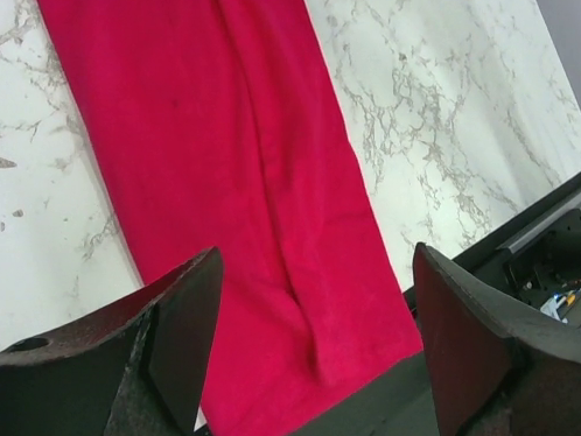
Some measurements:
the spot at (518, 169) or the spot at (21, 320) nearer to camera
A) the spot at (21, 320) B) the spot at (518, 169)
A
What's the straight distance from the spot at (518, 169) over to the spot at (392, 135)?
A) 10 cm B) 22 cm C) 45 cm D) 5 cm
B
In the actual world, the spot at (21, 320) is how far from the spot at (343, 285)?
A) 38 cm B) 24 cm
B
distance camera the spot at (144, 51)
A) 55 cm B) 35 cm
B
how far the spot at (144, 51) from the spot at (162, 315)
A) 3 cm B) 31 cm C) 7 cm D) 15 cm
B
